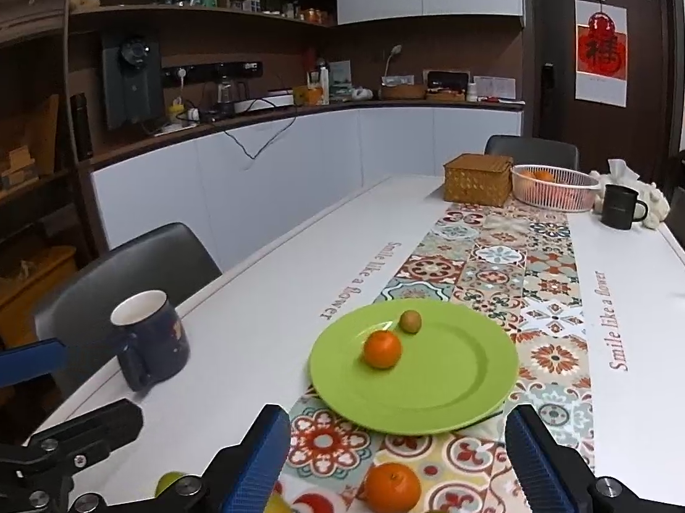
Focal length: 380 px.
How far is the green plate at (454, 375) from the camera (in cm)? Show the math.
Real span: about 22.0 cm
Edge pixels: (307, 367), (519, 367)
Span in the image = 519 - 307 = 212 px
Depth = focal length * real span / span in the image = 380 * 22.0 / 212 = 39.4 cm
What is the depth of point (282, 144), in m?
1.416
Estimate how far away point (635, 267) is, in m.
0.629
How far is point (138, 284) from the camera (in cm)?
52.4
